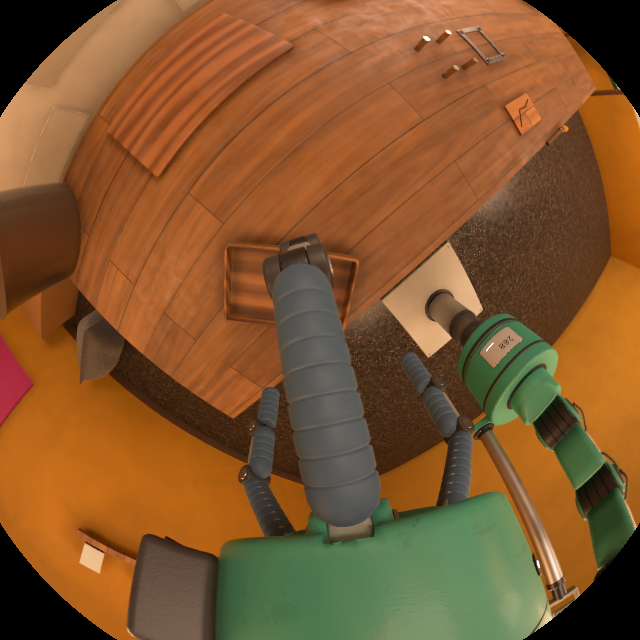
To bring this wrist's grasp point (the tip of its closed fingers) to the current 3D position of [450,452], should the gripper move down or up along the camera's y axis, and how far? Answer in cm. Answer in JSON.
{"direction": "down", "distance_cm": 5.6}

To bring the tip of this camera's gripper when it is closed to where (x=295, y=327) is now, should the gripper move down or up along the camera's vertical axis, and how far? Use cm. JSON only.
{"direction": "up", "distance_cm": 1.6}

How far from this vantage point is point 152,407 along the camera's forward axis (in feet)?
5.812

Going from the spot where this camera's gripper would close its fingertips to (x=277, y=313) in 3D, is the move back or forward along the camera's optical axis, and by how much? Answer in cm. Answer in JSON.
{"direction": "back", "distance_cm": 12.2}

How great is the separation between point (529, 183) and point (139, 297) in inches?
98.74

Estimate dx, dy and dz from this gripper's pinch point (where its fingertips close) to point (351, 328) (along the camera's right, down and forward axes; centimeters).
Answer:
(20.8, 4.0, 138.1)

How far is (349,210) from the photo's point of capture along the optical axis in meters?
0.441

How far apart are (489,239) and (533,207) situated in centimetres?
66.0

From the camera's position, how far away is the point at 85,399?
1174mm

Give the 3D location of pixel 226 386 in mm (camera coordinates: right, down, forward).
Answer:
(-287, 204, 641)

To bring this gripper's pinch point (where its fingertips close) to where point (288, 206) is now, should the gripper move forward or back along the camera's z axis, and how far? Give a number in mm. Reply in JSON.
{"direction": "forward", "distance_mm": 255}

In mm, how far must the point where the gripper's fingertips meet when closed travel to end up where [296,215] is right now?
359

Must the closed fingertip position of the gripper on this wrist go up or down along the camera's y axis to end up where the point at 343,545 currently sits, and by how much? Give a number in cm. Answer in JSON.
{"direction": "down", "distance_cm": 2.2}

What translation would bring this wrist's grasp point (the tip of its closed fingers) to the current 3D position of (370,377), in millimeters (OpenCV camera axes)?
(400, 447, 1602)

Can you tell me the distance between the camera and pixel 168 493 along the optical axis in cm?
127.9

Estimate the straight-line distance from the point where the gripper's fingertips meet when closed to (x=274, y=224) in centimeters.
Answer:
36.3

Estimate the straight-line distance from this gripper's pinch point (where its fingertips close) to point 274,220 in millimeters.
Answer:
365

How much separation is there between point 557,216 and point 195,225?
2.757 m

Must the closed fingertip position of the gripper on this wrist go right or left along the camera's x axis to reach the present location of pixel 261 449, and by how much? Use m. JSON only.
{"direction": "left", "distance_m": 0.048}

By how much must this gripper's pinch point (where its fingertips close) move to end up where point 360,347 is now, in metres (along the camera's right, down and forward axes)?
(0.286, 0.182, 1.458)
